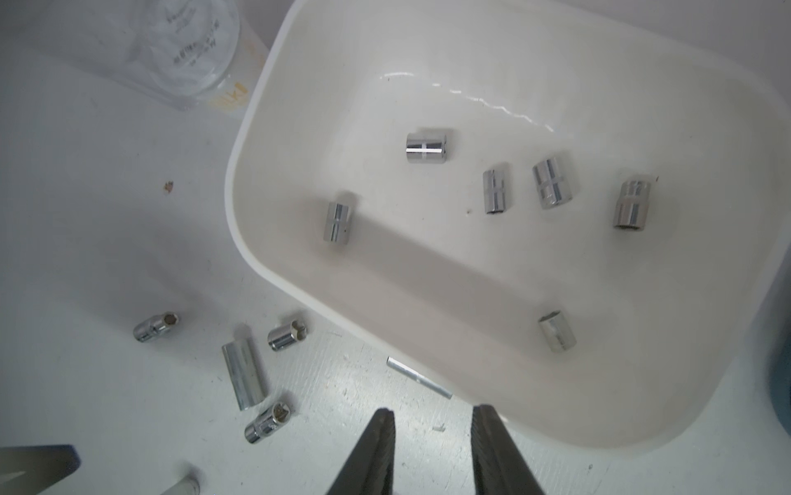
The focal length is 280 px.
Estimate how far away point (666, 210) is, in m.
0.17
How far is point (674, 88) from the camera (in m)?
0.12
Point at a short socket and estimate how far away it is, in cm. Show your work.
Pixel: (635, 189)
Opposite edges: (628, 230), (636, 179)
Size in pixels = √((636 − 628)² + (230 − 179)²) = 52 px
Actual size ≈ 2.9 cm
Depth = focal length × actual size ÷ size in pixels = 280 × 2.9 ÷ 52 = 15.6 cm
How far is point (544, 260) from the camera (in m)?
0.18
